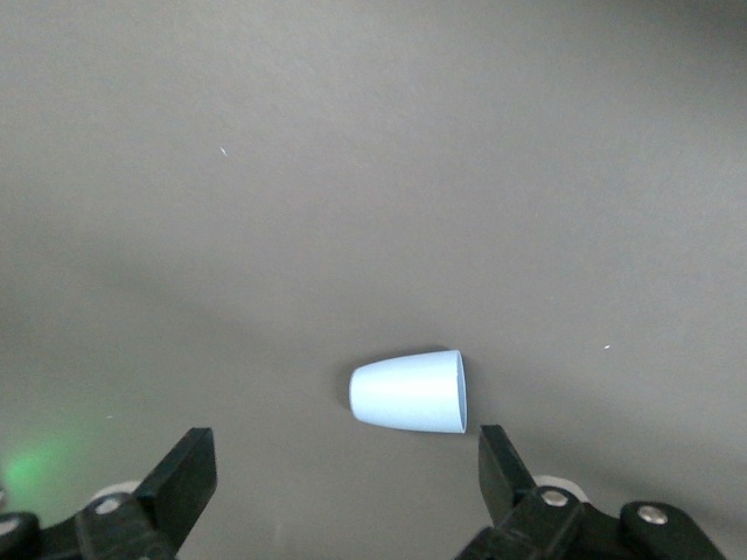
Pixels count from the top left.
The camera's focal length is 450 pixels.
### Where does the cup @ (x=407, y=394) sit, left or right, with respect to the gripper?
right

### From this vantage point, how far off is the cup @ (x=407, y=394)? In m, please.
about 0.418m

